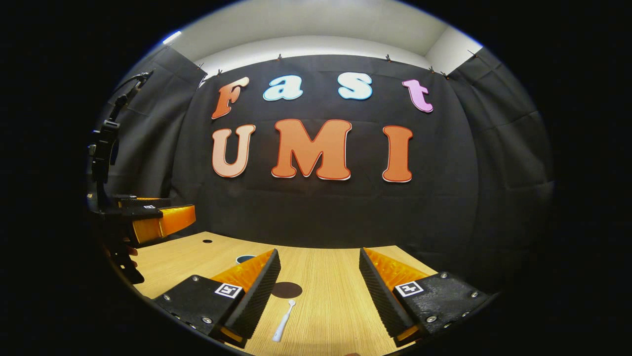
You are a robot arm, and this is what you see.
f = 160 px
> From where this photo was taken, how far away is pixel (321,228)?
Options: 38.6 centimeters | 119.4 centimeters | 210.1 centimeters | 67.9 centimeters
67.9 centimeters
> What distance is pixel (331,257) from the camera at?
Options: 55.0 centimeters | 37.0 centimeters
55.0 centimeters
> I'd like the distance from the camera to pixel (215,163).
Options: 42.2 centimeters | 74.3 centimeters
74.3 centimeters
> What distance is pixel (256,190) from the camera at?
Options: 50.3 centimeters | 35.6 centimeters | 71.3 centimeters | 100.9 centimeters
71.3 centimeters
> More than 100 centimeters between the camera and pixel (295,141)?
Options: Yes | No
No
